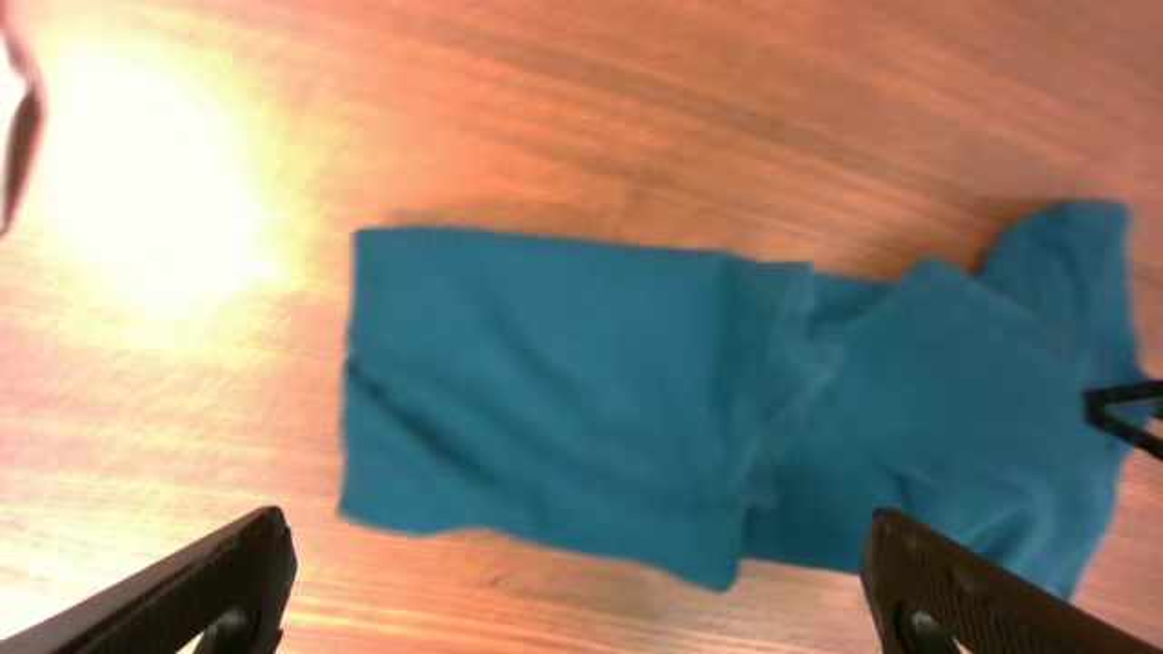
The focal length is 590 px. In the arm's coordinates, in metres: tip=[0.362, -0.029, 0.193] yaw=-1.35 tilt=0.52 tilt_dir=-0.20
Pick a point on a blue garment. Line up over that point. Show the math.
Blue garment: pixel (667, 409)
Where the gripper would land: (485, 404)
Offset right in the image ≈ 0.093 m
Offset up in the image ≈ -0.005 m
Image right, in the arm's axes = (cos(yaw), sin(yaw)) = (cos(-1.35), sin(-1.35)) = (0.219, -0.976)
Image up, in the arm's axes = (-sin(yaw), cos(yaw)) = (0.976, 0.219)
Move = offset right × image right + offset up × image up = 0.093 × (0.219, -0.976) + (-0.005) × (0.976, 0.219) = (0.015, -0.092) m
New position = tip + move = (0.362, -0.029) + (0.015, -0.092) = (0.377, -0.121) m
Length of the move = √(0.015² + (-0.092)²) = 0.093 m
Already lined up (within 0.02 m)? 0.093 ≥ 0.02, so no
